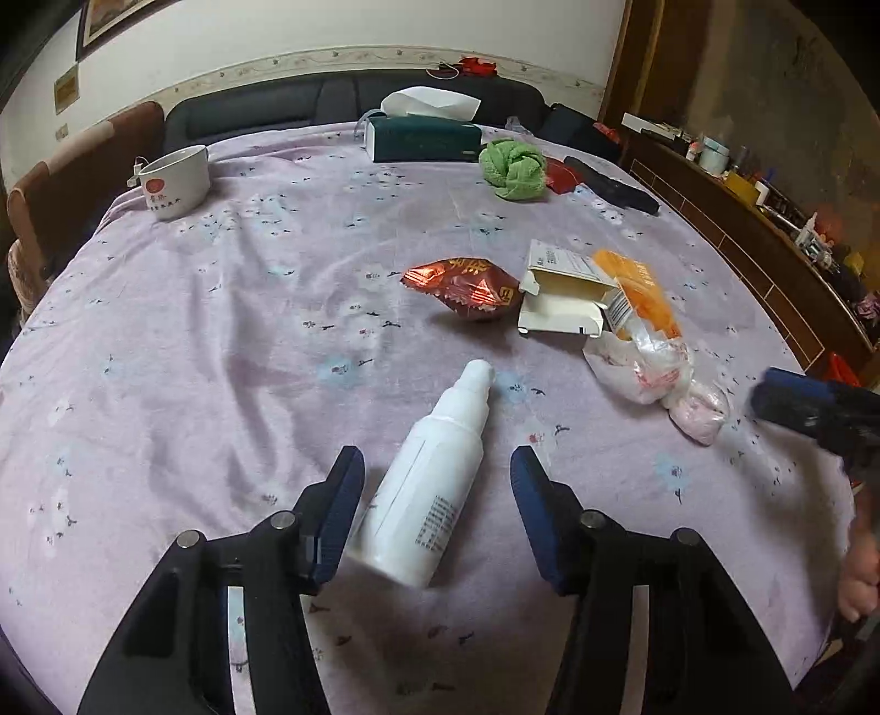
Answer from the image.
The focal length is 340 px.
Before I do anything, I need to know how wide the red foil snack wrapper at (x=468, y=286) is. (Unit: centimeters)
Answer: 3.0 centimeters
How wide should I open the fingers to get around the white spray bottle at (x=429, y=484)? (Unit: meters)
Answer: 0.029 meters
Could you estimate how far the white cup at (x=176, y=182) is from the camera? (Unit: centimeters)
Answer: 23.1 centimeters
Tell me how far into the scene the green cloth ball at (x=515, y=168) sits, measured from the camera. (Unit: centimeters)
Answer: 30.9 centimeters
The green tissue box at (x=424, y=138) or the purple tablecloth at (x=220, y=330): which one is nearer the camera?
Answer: The purple tablecloth
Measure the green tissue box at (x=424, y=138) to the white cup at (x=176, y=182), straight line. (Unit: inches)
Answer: 11.7 inches
